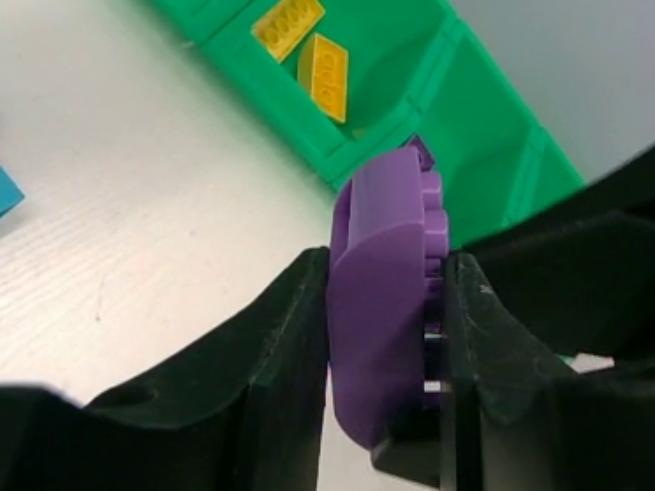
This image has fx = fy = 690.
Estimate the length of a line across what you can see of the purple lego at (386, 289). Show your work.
Real span: about 6.1 cm
Edge pixels: (375, 444), (396, 150)
Span in pixels = sqrt((396 - 375)^2 + (444 - 150)^2) = 295 px
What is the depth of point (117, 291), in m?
0.36
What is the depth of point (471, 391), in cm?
7.6
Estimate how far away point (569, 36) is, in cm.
63.1
